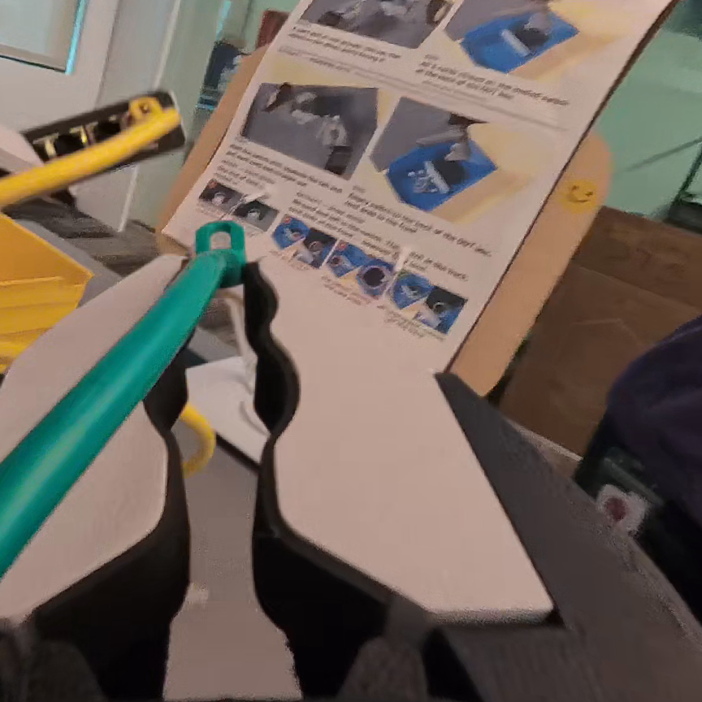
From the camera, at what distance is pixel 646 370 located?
0.73 m

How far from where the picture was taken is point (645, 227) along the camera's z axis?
262.3 centimetres

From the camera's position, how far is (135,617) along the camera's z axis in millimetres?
71

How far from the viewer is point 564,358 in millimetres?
2830

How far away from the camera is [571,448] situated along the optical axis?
2.87 meters

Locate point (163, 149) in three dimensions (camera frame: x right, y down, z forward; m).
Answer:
(-0.082, -0.089, 0.268)

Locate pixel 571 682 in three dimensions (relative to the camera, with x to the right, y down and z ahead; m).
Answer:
(0.019, 0.029, 0.066)

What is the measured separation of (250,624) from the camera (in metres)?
0.41

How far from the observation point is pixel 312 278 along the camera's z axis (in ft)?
1.74

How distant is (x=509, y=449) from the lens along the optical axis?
0.09 m
